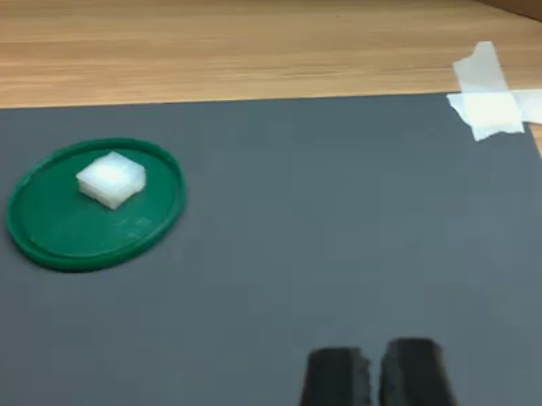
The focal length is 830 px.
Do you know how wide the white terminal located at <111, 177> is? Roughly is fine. About 3 centimeters across.
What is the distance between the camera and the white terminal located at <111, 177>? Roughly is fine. Close to 44 centimeters.
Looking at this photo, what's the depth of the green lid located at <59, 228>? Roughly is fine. Approximately 42 centimeters.
